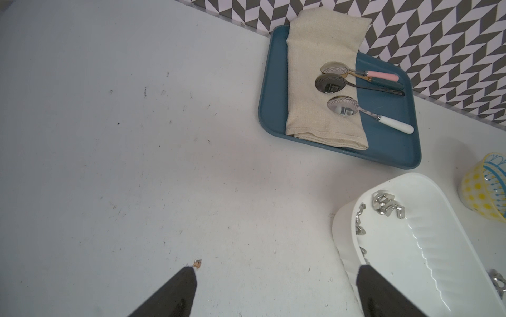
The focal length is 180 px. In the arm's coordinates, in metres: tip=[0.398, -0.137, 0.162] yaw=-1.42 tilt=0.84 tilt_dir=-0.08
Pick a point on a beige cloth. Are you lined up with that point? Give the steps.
Beige cloth: at (315, 109)
Going straight down, the gripper lands at: (233, 245)
Offset right in the picture ≈ 0.122 m
Offset up in the picture ≈ 0.194 m
Picture right, in the arm's axes = (cos(yaw), sin(yaw)) = (cos(-1.42), sin(-1.42)) = (0.150, -0.989)
Picture up, in the arm's axes = (-sin(yaw), cos(yaw)) = (0.989, 0.150)
Move = offset right × picture right + offset up × picture up = 0.122 × (0.150, -0.989) + 0.194 × (0.989, 0.150) = (0.210, -0.092) m
New position = tip + move = (0.398, -0.137) + (0.210, -0.092) = (0.608, -0.229) m
Length of the move = √(0.210² + (-0.092)²) = 0.229 m
Lined up (within 0.02 m)? 0.229 ≥ 0.02, so no
